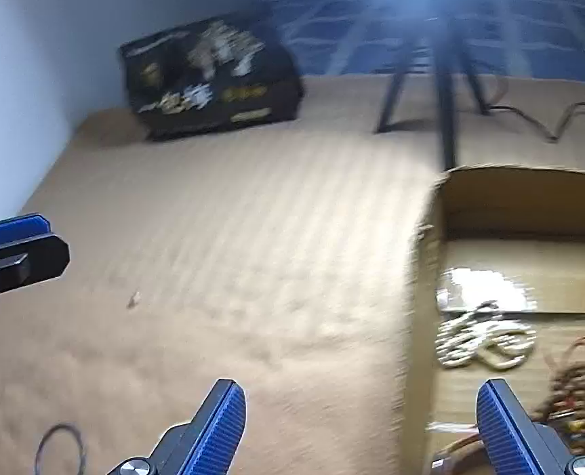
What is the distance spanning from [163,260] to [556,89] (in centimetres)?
50.1

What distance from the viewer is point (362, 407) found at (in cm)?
24.6

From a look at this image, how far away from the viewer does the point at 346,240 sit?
34.9cm

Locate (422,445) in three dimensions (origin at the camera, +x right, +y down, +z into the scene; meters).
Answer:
(0.070, 0.115, 0.203)

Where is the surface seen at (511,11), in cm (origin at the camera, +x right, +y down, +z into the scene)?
(42.5, -48.5, 68.6)

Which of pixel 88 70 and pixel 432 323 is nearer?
pixel 432 323

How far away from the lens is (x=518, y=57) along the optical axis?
52.9 centimetres

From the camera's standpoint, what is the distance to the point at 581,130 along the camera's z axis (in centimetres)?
36.5

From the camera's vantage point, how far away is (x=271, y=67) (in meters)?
0.47

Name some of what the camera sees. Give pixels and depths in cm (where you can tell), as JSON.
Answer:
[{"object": "cardboard box", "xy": [539, 182], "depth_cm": 26.1}, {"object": "white bead strand", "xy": [482, 345]}, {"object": "thin dark ring", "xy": [62, 453]}]

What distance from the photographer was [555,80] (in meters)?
0.44

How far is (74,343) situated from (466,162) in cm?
42.2

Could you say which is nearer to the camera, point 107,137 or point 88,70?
point 107,137

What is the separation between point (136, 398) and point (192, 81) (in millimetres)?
386

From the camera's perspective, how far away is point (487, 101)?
1.441 ft

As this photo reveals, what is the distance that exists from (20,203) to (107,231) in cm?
29.8

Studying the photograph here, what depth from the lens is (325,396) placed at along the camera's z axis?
25.9 centimetres

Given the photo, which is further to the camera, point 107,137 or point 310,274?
point 107,137
